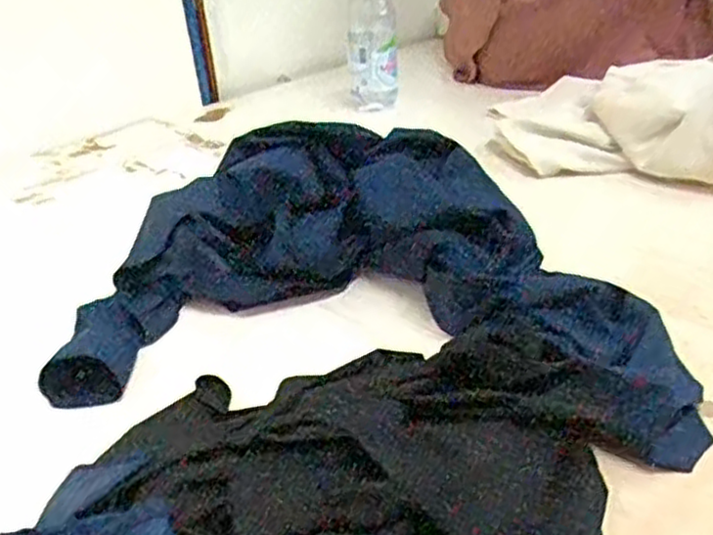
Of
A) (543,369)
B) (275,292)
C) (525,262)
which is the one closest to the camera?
(543,369)

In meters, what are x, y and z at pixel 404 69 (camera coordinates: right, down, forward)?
(0.088, -0.361, 1.379)

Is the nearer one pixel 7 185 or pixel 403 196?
pixel 403 196

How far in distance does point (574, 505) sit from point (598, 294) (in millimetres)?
213

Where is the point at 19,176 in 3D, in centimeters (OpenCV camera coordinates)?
(-51.6, -13.9, 116.7)

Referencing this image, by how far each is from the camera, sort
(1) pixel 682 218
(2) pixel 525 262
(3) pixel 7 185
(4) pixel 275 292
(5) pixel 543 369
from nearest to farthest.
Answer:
(5) pixel 543 369
(2) pixel 525 262
(4) pixel 275 292
(1) pixel 682 218
(3) pixel 7 185

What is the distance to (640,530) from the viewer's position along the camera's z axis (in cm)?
49.4

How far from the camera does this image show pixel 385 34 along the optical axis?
3.976 feet

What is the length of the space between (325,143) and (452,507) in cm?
45.8

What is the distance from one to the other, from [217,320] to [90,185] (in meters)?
0.458

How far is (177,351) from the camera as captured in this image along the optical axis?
2.348 ft

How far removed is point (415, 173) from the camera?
750 millimetres

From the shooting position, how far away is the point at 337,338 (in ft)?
2.316

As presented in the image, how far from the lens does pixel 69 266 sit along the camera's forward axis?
0.863 m

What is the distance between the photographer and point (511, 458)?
512 millimetres

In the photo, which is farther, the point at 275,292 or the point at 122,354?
the point at 275,292

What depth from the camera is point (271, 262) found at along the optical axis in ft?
2.583

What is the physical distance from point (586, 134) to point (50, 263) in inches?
27.55

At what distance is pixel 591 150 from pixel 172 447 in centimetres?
71.2

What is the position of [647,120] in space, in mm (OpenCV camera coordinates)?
(371, -187, 953)

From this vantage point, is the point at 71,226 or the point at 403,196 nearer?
the point at 403,196

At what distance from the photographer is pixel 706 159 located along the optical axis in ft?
3.004

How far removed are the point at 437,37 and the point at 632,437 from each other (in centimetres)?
133.2
